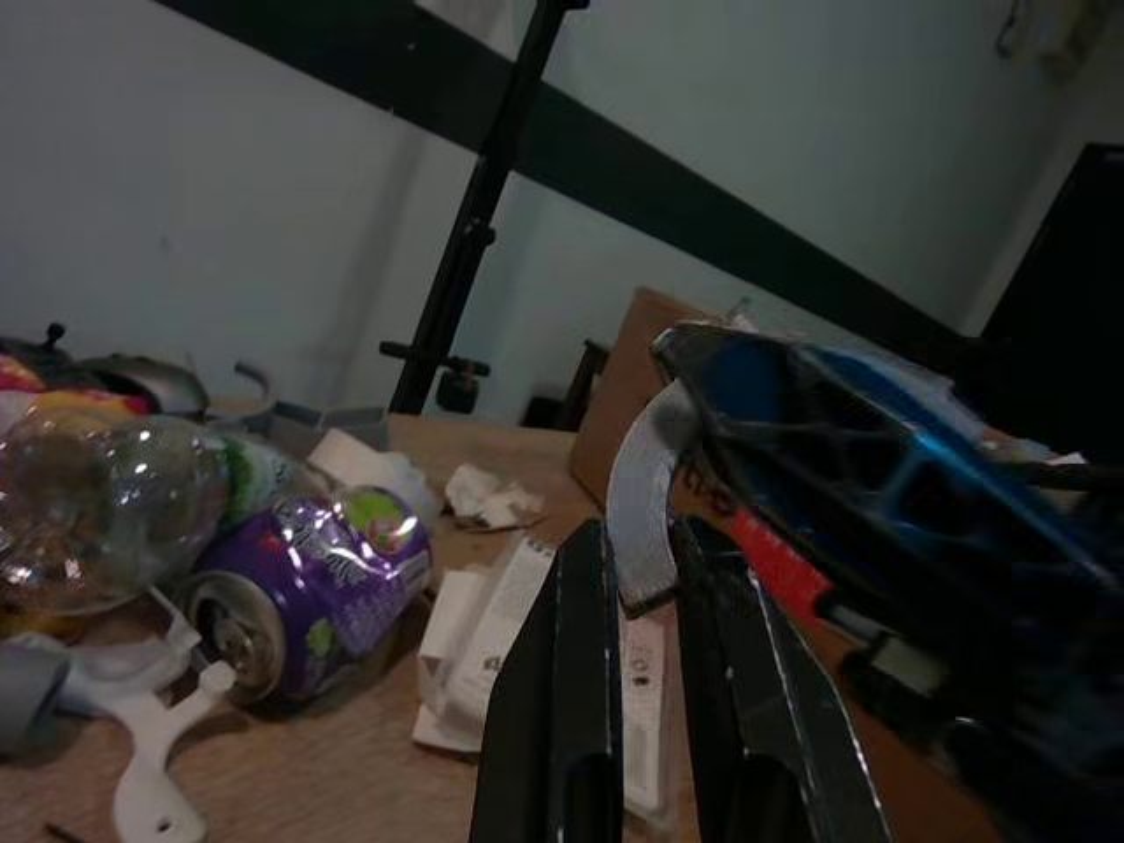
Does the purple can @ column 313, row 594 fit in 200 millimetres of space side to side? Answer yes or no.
Yes.

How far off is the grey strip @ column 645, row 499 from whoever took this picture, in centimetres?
10.4 centimetres.

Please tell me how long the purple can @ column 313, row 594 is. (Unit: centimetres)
9.7 centimetres.

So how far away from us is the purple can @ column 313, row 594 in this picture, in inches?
10.0 inches.

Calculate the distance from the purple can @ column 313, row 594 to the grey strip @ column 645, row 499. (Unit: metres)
0.189 metres.

